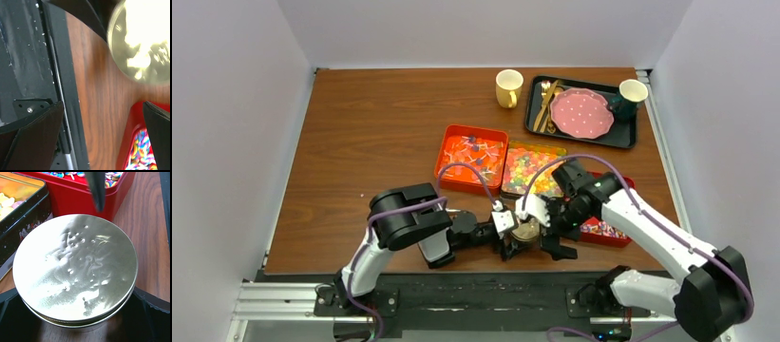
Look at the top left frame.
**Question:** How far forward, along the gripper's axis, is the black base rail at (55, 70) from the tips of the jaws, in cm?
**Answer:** 7.5 cm

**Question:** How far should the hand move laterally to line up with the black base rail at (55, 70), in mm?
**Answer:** Left 74 mm

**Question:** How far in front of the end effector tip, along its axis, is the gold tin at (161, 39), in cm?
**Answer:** 2.1 cm

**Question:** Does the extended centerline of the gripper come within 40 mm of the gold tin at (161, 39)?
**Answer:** No

